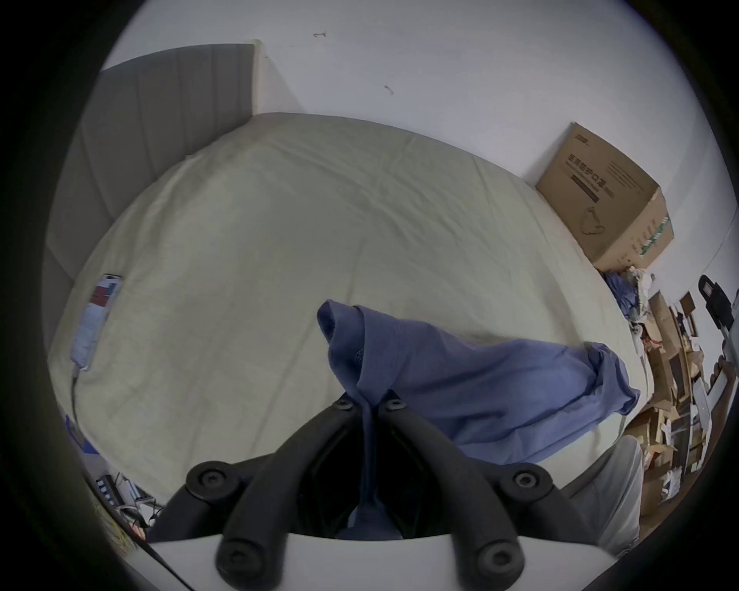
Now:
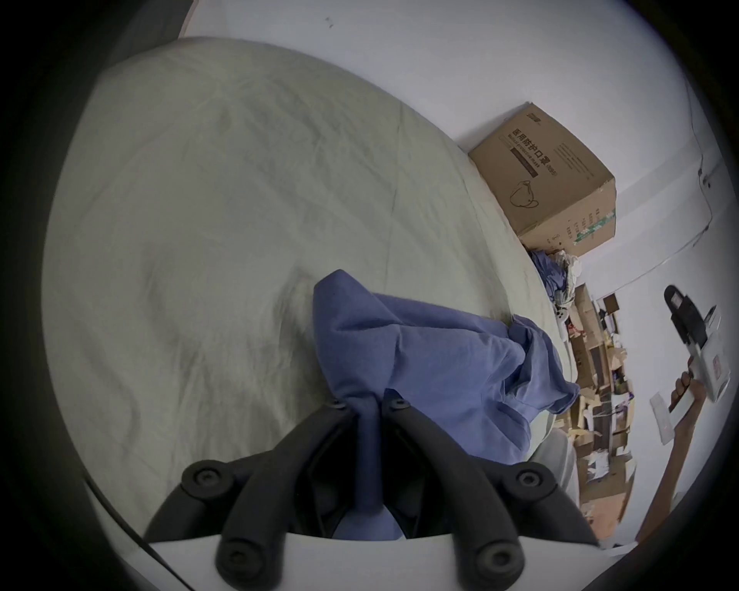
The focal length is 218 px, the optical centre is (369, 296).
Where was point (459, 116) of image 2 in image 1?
[521, 154]
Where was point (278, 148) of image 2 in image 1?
[443, 258]
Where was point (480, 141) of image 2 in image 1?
[543, 172]
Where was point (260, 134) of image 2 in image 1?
[428, 247]
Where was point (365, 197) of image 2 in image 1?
[495, 284]
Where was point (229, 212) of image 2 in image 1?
[444, 312]
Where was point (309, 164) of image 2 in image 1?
[463, 268]
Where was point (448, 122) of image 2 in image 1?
[513, 162]
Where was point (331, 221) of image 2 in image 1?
[486, 307]
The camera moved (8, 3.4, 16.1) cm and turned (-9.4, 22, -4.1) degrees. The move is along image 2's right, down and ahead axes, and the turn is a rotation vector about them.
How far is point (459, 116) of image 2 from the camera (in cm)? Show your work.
Same point in image 1: (521, 154)
Lens distortion: too large to triangulate
Depth by eye ≈ 75.5 cm
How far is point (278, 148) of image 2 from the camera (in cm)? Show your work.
Same point in image 1: (443, 258)
Lens distortion: too large to triangulate
Depth by eye ≈ 16.6 cm
